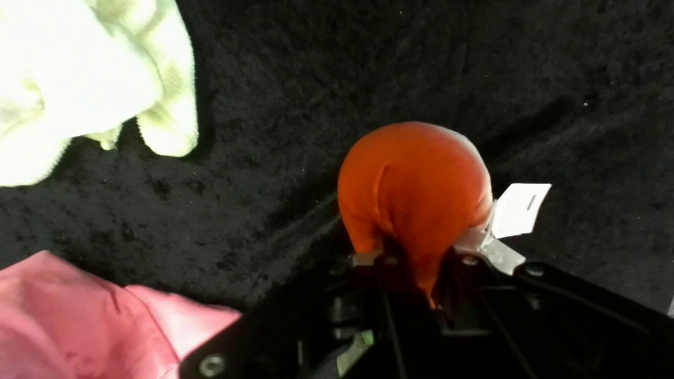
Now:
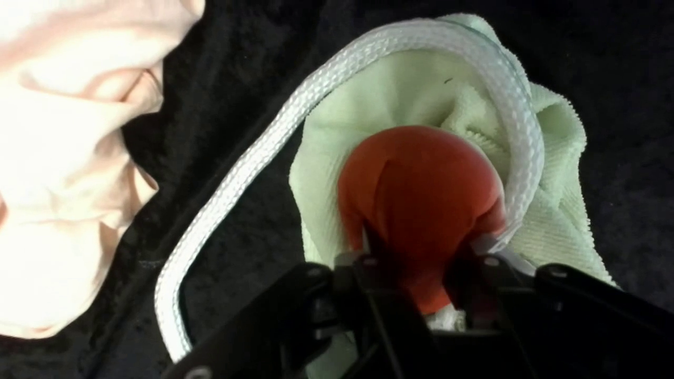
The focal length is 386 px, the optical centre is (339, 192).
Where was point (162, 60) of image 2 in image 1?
out of view
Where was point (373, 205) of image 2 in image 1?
moved
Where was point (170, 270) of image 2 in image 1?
out of view
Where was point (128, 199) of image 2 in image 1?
out of view
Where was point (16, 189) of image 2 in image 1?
out of view
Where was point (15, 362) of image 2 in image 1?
out of view
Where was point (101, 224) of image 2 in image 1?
out of view
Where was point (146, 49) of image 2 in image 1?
out of view
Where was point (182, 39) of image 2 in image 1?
out of view
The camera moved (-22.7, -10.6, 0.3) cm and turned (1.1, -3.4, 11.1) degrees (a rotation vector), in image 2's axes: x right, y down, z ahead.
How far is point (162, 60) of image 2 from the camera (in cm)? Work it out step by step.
In image 1: out of view, so can't triangulate
Depth by eye ≈ 21.2 cm
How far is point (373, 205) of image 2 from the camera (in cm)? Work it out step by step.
In image 1: it moved, so can't triangulate
Depth by eye ≈ 14.0 cm
